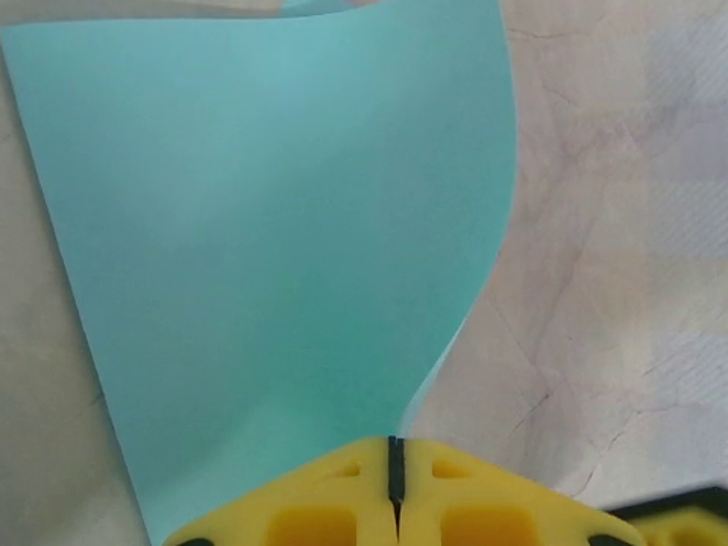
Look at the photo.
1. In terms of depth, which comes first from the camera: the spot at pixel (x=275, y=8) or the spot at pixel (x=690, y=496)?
the spot at pixel (x=275, y=8)
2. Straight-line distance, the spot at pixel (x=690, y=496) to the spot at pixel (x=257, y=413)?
11.1 cm
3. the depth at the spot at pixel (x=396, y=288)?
14.1 cm
